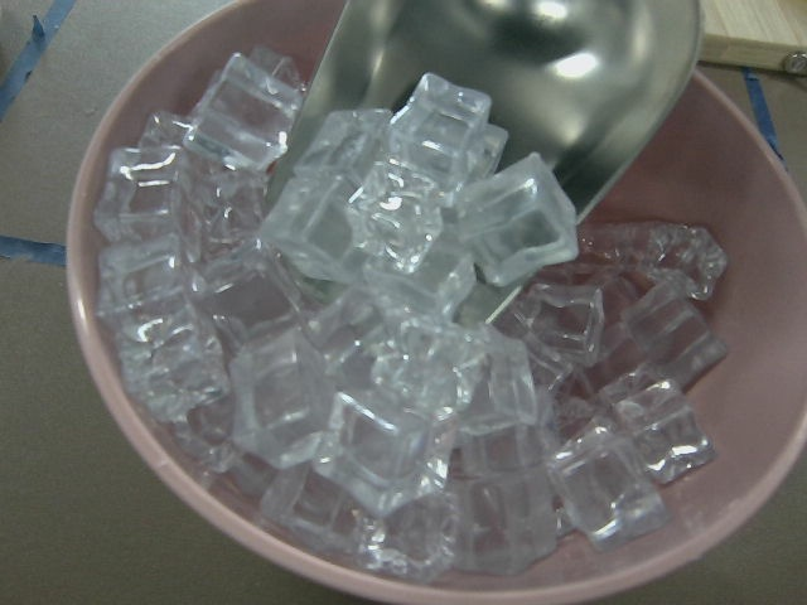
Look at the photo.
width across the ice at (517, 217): 3.1 centimeters
